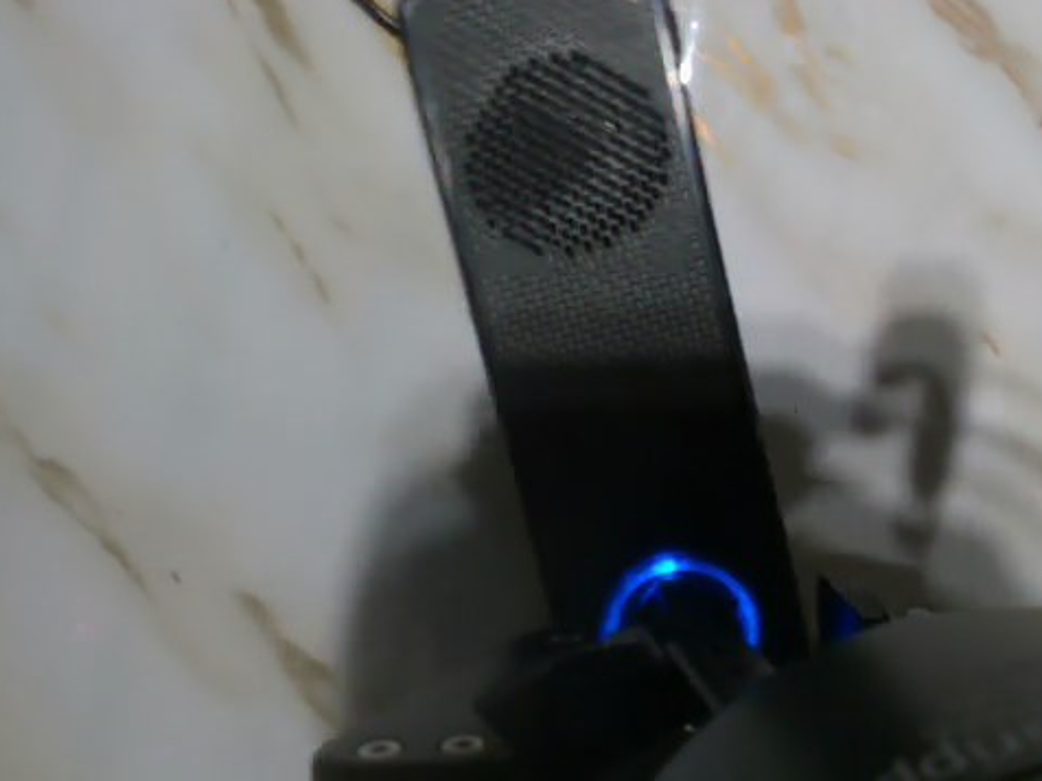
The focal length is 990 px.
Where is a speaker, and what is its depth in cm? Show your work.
Pixel: (543, 68)
Edges: (482, 352), (730, 298)
Size in pixels = sqrt((730 - 482)^2 + (352 - 298)^2) = 254 px
Real size: about 5.8 cm
Depth = focal length * real size / size in pixels = 990 * 5.8 / 254 = 22.6 cm
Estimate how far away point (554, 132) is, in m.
0.218
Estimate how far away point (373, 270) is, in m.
0.279
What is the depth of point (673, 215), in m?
0.220
